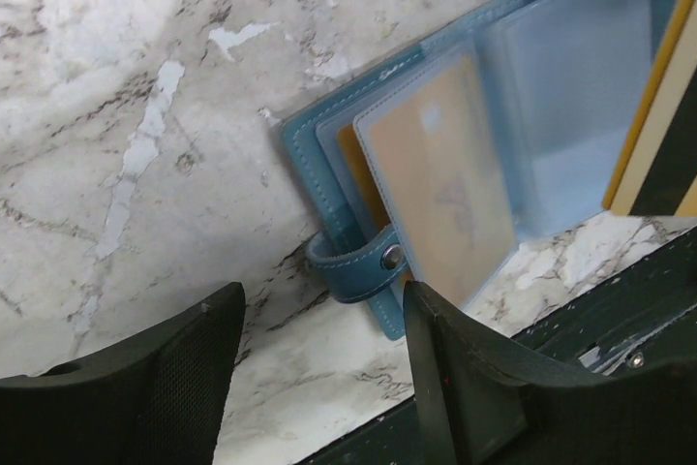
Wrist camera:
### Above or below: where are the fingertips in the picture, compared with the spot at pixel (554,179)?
Below.

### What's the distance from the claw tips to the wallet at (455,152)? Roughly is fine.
About 7 cm.

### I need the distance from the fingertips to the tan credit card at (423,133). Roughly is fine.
About 6 cm.

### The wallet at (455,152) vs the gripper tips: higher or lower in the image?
Higher.

